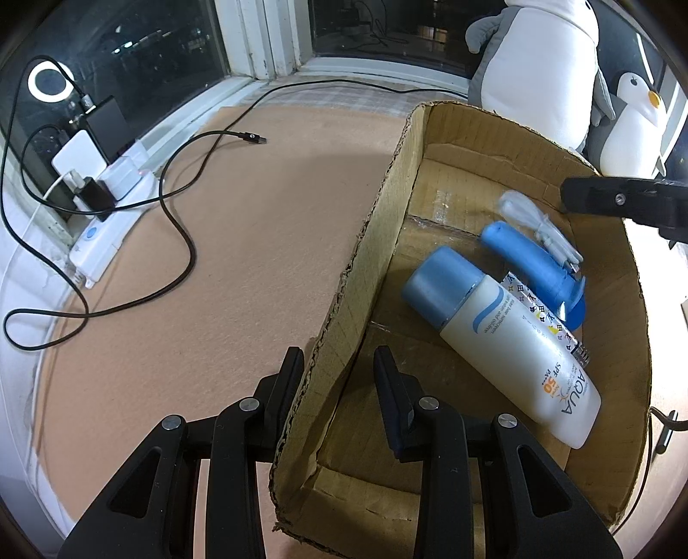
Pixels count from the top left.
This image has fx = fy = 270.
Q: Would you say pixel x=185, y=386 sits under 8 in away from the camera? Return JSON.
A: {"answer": true}
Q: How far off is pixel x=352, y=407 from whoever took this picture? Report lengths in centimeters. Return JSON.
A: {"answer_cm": 12.0}
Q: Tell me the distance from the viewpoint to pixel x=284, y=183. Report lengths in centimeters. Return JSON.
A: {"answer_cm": 20.3}
